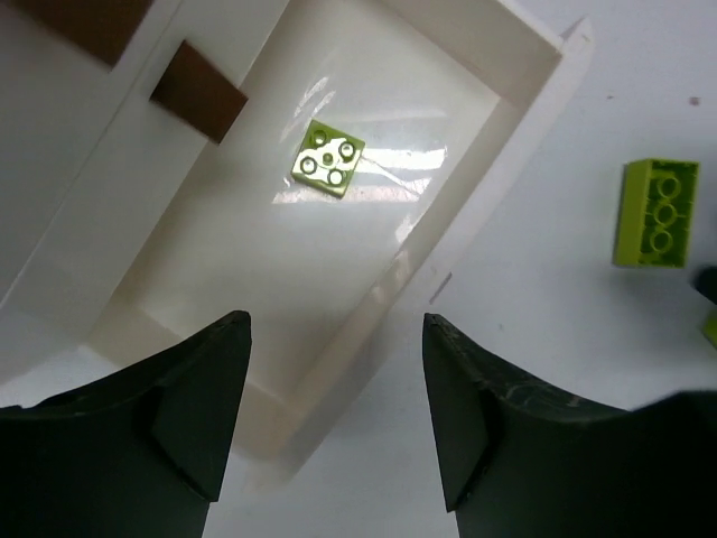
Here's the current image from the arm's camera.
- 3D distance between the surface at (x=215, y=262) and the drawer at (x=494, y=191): 16.7 cm.
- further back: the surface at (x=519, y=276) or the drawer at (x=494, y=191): The surface at (x=519, y=276).
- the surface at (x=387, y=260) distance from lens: 27.6 cm.
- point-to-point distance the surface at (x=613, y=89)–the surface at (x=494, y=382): 26.9 cm.
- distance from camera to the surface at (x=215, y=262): 27.0 cm.
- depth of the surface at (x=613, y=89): 27.3 cm.
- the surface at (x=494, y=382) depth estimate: 8.6 cm.
